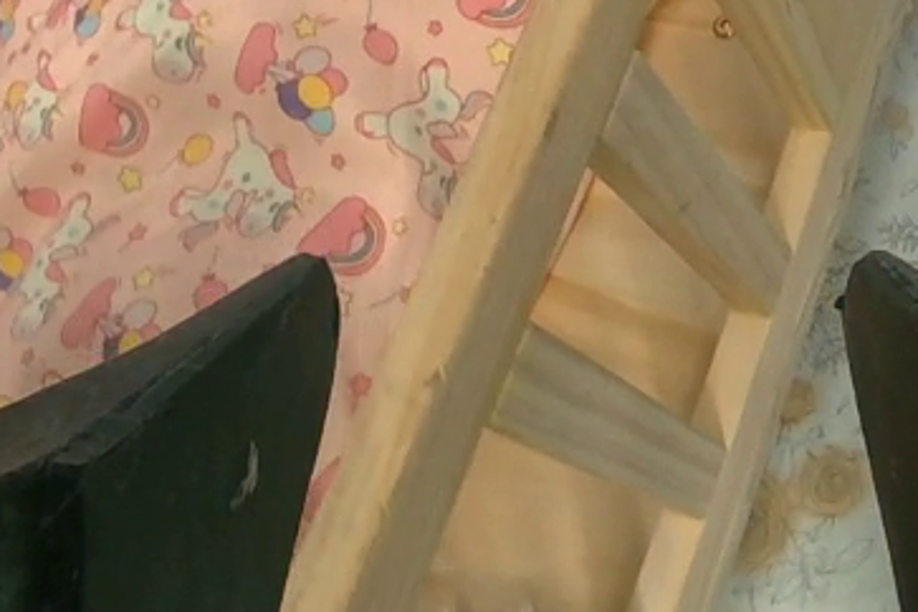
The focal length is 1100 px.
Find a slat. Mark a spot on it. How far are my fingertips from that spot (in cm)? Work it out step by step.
Where the fingertips would meet: pixel (588, 278), depth: about 14.9 cm
Slat: pixel (572, 410), depth: about 28.2 cm
Ahead = object depth - fingertip depth = 28.2 - 14.9 = 13.3 cm
Right of the fingertips: about -0.5 cm
Down from the fingertips: about 5.0 cm
Distance = sqrt(ahead^2 + right^2 + down^2) = sqrt(13.3^2 + (-0.5)^2 + 5.0^2) = 14.2 cm
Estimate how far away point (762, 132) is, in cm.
44.2
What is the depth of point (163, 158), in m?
0.452
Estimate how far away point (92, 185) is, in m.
0.461
